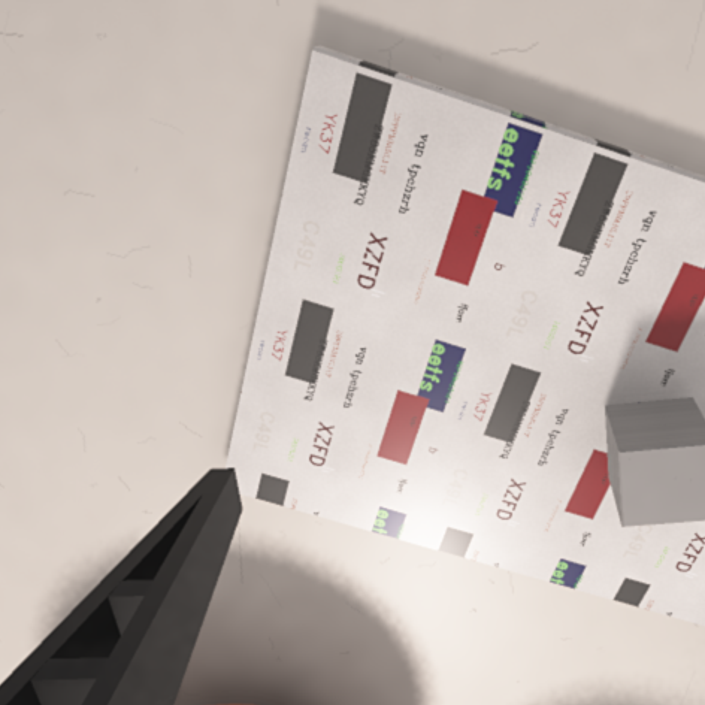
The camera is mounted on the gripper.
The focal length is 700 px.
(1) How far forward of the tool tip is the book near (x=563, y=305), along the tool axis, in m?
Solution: 0.11 m
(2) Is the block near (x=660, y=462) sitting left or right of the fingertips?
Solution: Right
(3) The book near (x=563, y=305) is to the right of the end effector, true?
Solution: Yes
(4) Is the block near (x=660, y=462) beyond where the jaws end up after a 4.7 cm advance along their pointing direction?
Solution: Yes
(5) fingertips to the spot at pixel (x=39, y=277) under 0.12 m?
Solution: No
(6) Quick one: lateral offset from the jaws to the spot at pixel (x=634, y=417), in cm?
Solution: Right by 5 cm
